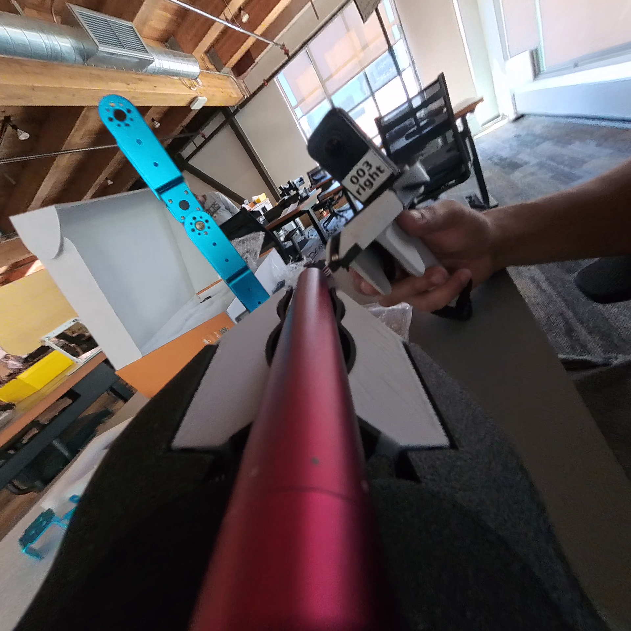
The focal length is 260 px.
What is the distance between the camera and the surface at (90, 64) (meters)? 2.513 meters
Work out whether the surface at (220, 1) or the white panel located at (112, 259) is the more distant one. the surface at (220, 1)
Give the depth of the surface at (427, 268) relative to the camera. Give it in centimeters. 21.8 centimeters
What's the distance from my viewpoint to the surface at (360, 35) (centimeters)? 461.3 centimeters
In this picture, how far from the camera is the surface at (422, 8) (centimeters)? 425.7 centimeters
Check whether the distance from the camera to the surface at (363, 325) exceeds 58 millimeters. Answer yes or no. yes
